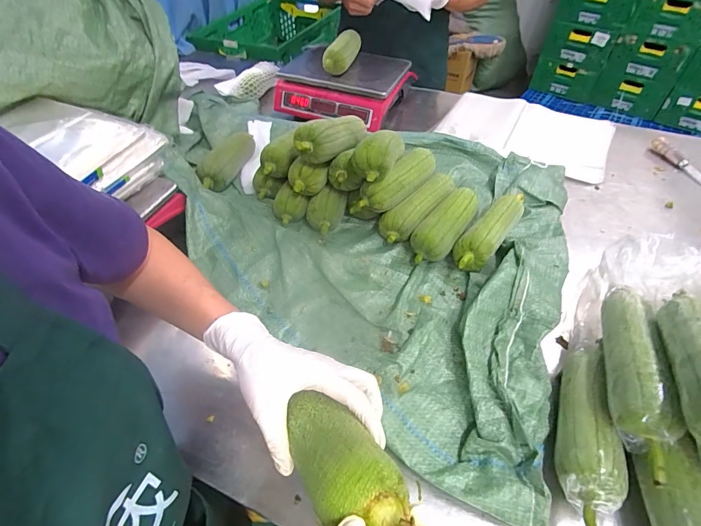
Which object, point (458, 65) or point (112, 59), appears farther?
point (458, 65)

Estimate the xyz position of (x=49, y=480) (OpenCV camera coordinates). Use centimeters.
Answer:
(-16.2, 11.7, 19.8)

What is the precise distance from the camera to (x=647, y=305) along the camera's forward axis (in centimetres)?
46.3

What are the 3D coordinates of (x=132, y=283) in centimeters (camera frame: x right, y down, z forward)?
(-21.5, 2.0, 36.4)

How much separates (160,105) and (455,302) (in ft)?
2.041

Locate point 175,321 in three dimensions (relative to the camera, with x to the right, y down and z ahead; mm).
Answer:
(-174, 58, 367)

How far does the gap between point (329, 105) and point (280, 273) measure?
1.637 ft

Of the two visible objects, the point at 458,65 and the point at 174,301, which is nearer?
the point at 174,301

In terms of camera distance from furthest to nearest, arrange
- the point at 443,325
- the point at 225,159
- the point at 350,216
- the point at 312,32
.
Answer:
the point at 312,32
the point at 225,159
the point at 350,216
the point at 443,325

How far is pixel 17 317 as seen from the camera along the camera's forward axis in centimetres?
19.8

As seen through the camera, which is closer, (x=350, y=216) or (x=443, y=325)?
(x=443, y=325)

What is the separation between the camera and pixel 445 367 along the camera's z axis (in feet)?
1.629

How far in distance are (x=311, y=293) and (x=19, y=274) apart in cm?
39.4

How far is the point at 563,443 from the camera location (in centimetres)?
40.1

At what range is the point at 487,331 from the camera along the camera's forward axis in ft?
1.675

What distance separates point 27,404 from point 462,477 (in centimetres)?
39.1

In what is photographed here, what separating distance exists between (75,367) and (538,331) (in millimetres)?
506

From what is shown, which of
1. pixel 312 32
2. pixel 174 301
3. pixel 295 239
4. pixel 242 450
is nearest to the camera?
pixel 174 301

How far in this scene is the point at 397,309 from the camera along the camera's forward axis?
54.7 centimetres

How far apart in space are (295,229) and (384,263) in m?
0.173

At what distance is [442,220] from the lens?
60.4 centimetres

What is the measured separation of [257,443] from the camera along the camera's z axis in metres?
0.443

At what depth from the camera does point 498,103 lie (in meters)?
1.022
